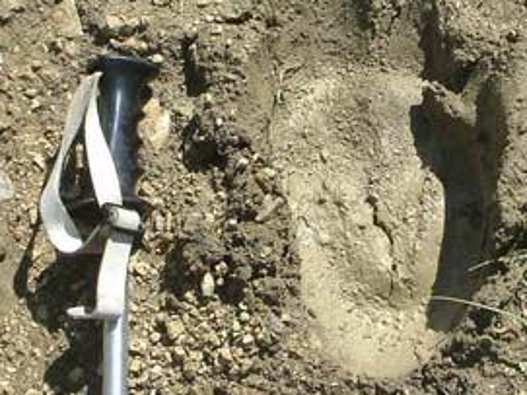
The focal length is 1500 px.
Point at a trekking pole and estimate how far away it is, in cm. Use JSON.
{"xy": [115, 234], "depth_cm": 120.4}
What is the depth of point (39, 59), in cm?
123.9
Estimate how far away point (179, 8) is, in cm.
123.6
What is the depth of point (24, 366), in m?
1.222
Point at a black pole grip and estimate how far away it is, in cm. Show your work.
Pixel: (123, 111)
Opposite edges: (119, 55), (125, 203)
Span in the image = √((125 - 119)² + (203 - 55)²) = 148 px
Actual span ≈ 12.0 cm
Depth = focal length · actual span / span in the image = 1500 · 12.0 / 148 = 121.6 cm
